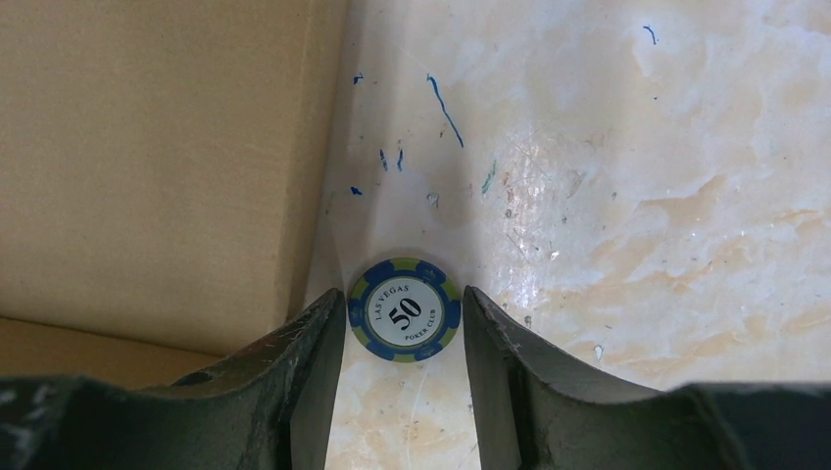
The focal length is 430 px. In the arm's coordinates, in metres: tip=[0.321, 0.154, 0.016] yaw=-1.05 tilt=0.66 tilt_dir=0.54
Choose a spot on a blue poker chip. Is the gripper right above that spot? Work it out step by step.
Blue poker chip: pixel (405, 303)
Where the gripper would land: (404, 296)
Offset right in the image ~ 0.000 m
Offset up in the image ~ -0.002 m
Image right, in the arm's axes = (cos(yaw), sin(yaw)) = (cos(-1.05), sin(-1.05)) = (0.498, -0.867)
Image up, in the arm's axes = (-sin(yaw), cos(yaw)) = (0.867, 0.498)
Move = offset right * image right + offset up * image up = 0.000 * (0.498, -0.867) + (-0.002) * (0.867, 0.498) = (-0.002, -0.001) m
New position = tip + move = (0.321, 0.154) + (-0.002, -0.001) = (0.319, 0.153) m
Distance to move = sqrt((-0.002)**2 + (-0.001)**2) = 0.002 m
Lined up (within 0.02 m)? 0.002 < 0.02, so yes
